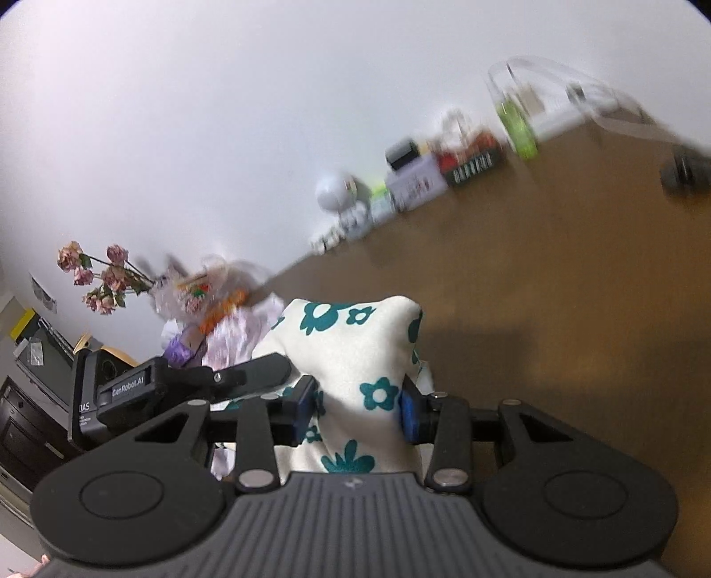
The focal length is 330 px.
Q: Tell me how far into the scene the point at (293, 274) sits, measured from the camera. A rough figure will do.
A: 81 cm
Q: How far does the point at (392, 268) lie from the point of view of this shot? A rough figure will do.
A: 49 cm
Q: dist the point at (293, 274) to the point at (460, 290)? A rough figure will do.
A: 55 cm
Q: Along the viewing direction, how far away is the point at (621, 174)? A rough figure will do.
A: 27 cm
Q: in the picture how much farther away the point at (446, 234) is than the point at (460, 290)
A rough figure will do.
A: 10 cm
